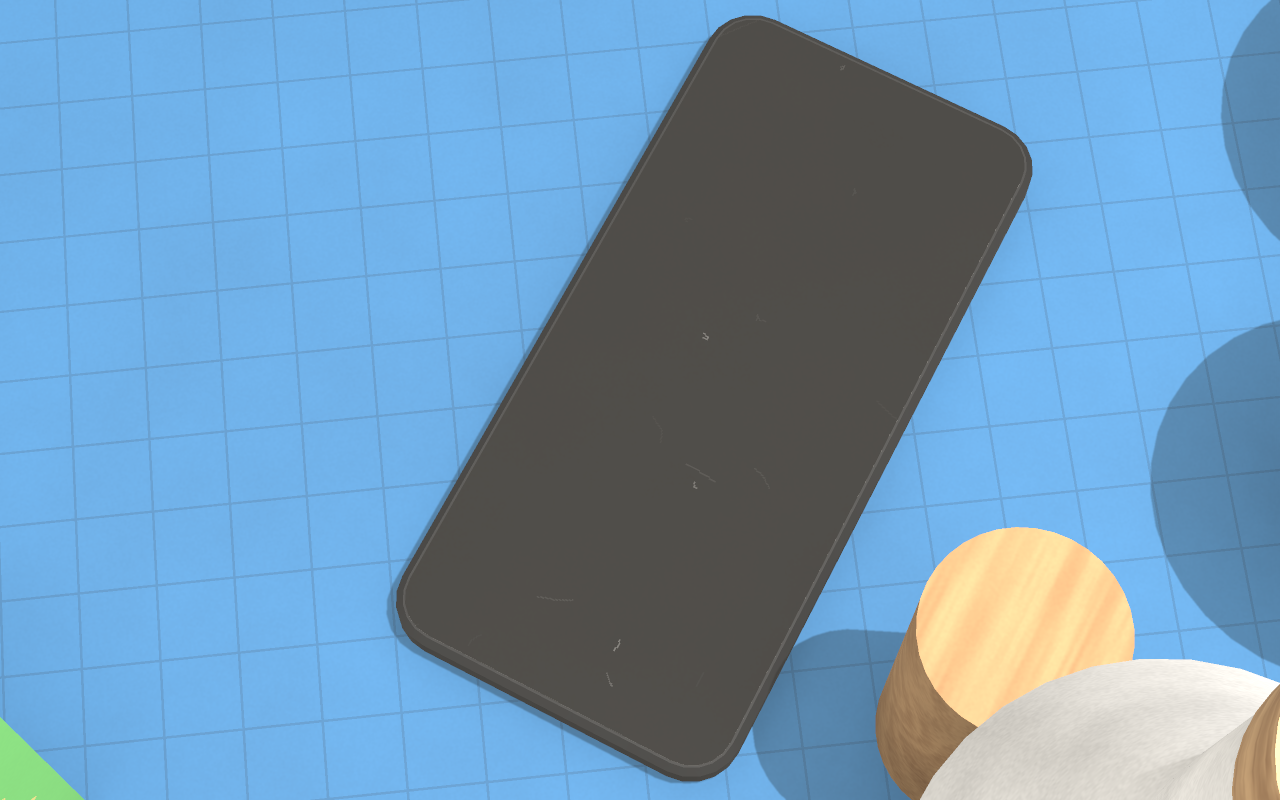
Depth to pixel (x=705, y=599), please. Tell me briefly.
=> 53.4 cm from the camera.
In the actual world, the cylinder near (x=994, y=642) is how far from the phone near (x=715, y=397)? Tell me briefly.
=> Best guess: 10.9 cm.
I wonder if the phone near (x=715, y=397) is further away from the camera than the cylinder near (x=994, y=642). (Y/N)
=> Y
